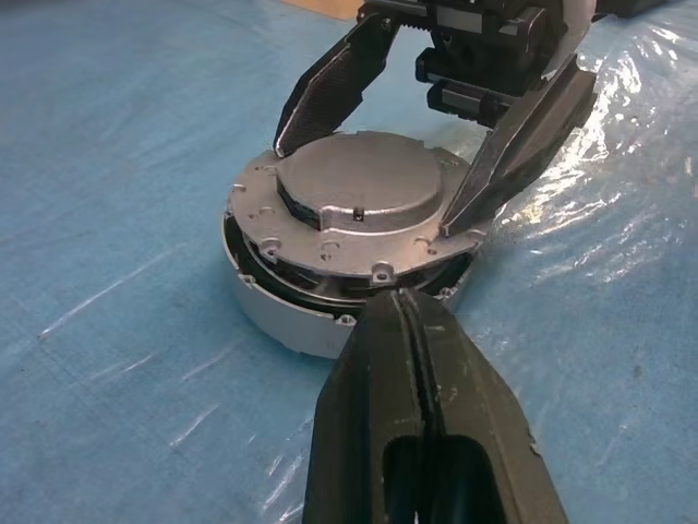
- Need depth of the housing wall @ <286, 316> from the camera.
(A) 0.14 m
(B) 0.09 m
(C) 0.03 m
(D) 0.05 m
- A
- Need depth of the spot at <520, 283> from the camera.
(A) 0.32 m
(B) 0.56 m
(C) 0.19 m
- C
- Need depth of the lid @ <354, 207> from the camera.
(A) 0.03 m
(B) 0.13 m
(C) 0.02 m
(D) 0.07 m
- B
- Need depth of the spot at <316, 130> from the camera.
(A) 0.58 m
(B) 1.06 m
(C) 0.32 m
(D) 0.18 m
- D
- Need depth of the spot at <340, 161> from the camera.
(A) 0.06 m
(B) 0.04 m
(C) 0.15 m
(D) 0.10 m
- C
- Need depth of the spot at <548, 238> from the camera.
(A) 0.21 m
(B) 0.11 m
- A
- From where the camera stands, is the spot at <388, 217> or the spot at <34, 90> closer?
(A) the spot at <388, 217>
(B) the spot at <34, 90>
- A
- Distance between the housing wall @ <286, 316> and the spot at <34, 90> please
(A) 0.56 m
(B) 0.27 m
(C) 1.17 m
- B
